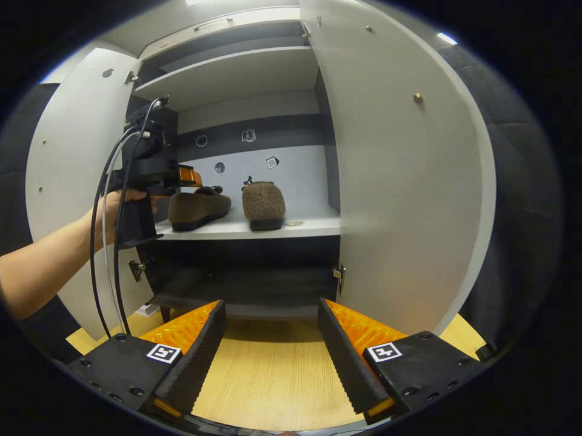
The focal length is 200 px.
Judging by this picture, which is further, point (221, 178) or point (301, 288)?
point (221, 178)

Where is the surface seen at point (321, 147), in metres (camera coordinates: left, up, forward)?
(-0.097, 0.243, 0.551)

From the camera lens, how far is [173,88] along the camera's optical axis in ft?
1.152

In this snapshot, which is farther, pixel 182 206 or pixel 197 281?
pixel 197 281

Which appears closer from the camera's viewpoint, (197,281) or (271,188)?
(271,188)

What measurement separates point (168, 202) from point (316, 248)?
49.3 centimetres

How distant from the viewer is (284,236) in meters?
0.330

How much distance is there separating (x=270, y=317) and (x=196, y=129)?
0.670 metres

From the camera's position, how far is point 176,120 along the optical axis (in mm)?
523

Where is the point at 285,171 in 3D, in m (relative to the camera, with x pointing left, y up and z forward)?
(0.014, 0.161, 0.572)

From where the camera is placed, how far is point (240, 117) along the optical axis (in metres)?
0.536

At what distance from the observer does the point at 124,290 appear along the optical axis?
27.7cm

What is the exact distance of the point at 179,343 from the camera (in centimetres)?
7.0

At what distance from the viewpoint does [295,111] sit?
526 mm

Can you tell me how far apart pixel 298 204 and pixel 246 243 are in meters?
0.208

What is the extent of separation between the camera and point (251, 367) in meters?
0.289

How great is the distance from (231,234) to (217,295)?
0.206 m

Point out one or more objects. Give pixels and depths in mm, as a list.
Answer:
- shelf [307,227]: 333 mm
